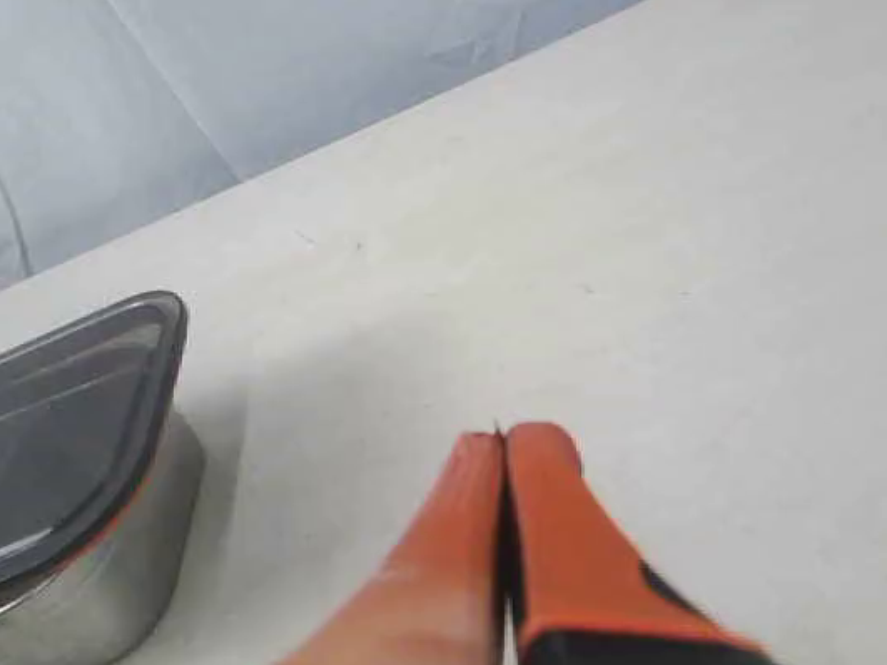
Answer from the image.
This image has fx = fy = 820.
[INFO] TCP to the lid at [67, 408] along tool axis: 20.9 centimeters.
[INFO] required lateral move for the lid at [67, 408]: Left.
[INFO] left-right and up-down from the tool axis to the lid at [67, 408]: Left by 18.2 centimeters and down by 10.5 centimeters.
